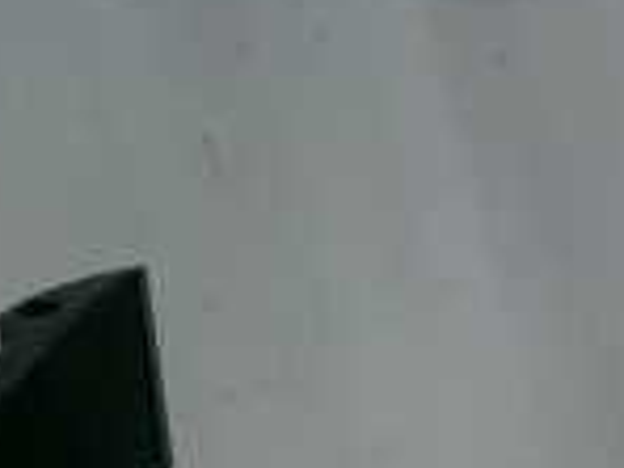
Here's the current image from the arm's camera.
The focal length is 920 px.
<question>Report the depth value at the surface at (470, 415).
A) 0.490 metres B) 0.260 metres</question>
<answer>B</answer>
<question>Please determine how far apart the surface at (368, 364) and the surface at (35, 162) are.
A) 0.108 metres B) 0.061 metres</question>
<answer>A</answer>
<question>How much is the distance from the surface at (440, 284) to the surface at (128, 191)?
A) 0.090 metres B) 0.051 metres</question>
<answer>A</answer>
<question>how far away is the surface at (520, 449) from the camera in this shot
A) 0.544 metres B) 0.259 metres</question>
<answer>B</answer>
